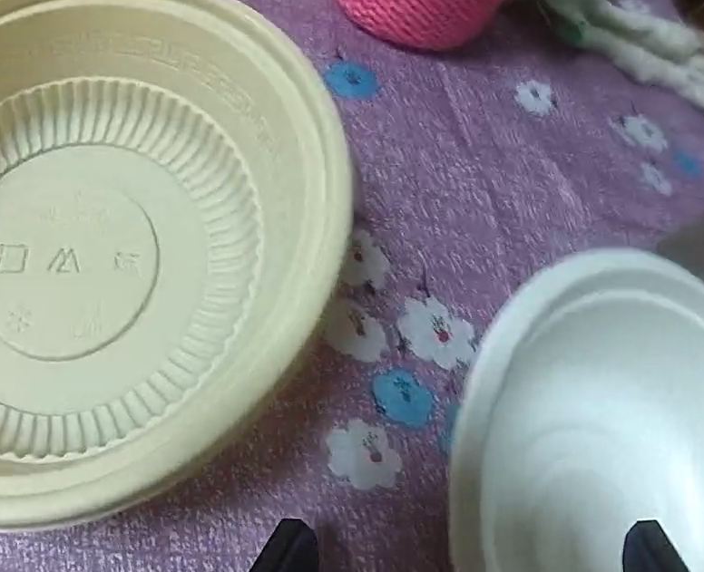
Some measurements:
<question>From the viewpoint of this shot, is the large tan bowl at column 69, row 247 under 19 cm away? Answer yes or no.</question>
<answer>yes</answer>
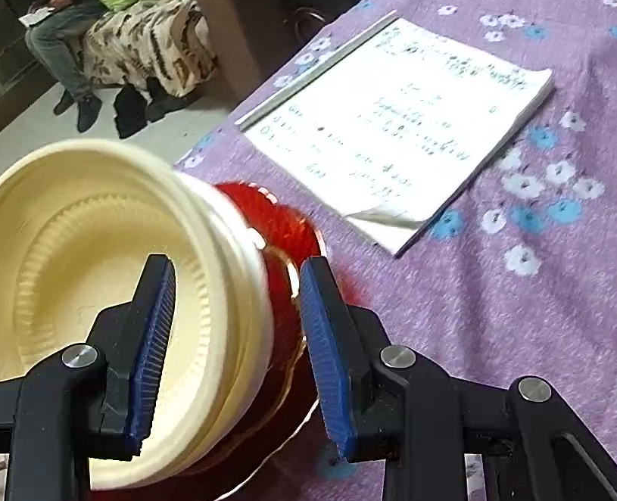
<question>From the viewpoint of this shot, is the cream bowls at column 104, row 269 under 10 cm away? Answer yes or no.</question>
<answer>no</answer>
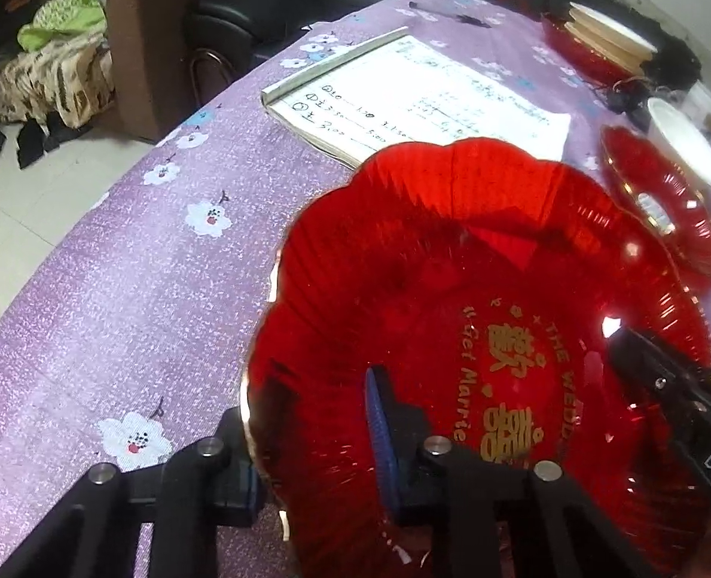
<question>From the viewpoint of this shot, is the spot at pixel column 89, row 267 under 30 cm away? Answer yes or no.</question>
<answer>yes</answer>
